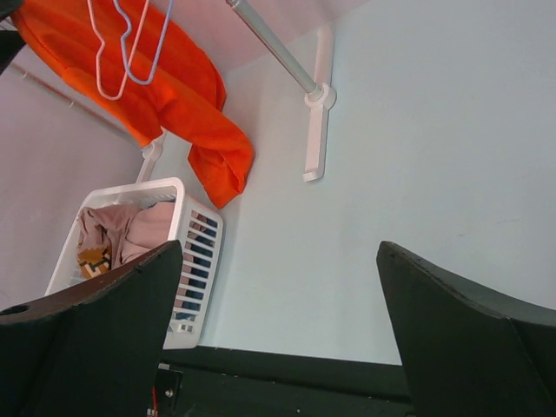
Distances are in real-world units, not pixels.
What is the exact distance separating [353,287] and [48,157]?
2.742ft

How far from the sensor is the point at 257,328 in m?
0.573

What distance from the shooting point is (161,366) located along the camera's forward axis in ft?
2.178

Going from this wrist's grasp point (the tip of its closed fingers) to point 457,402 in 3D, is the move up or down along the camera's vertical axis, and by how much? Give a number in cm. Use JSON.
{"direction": "down", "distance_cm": 3.1}

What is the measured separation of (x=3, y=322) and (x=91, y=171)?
3.362 feet

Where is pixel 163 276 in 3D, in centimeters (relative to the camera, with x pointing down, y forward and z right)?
(2.5, 12.7, -4.4)

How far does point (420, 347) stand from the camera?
0.105 meters

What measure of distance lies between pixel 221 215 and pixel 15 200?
0.510m

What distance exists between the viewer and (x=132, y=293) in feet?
0.332

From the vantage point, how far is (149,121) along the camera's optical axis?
596 mm

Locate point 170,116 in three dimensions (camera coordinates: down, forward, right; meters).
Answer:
(-0.174, 0.628, -0.206)

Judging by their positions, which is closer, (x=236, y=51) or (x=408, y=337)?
(x=408, y=337)

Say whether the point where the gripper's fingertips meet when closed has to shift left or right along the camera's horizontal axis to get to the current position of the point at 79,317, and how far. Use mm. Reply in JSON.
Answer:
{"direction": "left", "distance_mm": 44}

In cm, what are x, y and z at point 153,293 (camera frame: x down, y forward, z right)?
(2.9, 11.7, -4.5)

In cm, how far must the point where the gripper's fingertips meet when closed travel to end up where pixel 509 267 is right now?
37.1

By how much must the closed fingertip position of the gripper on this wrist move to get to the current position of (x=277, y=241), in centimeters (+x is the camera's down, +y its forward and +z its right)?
(3.9, 46.8, -0.7)

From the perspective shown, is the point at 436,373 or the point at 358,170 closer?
the point at 436,373

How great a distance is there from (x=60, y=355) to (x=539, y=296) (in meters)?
0.454

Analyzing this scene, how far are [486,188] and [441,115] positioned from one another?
0.141m

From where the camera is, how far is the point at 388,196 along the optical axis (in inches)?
20.51

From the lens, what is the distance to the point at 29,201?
0.823 m

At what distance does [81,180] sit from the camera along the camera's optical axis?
931 mm

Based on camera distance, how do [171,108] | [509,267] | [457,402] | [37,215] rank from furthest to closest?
[37,215] → [171,108] → [509,267] → [457,402]

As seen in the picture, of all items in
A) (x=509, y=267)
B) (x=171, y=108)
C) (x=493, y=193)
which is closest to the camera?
(x=509, y=267)

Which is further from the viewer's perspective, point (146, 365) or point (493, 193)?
point (493, 193)

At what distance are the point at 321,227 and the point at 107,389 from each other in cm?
49.9

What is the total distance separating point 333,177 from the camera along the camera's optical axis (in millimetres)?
596
